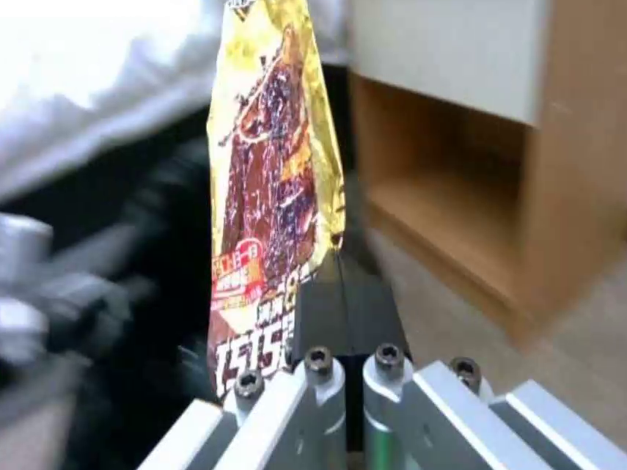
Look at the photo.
Operator: Given the point at 154,65 and the point at 470,3, return the one farther from the camera.
Robot: the point at 154,65
Operator: From the camera's point of view, is the point at 535,33 more than 20 cm away?
Robot: yes
Operator: Between the point at 59,46 and the point at 537,132, which is further from where the shot was taken?
Robot: the point at 59,46
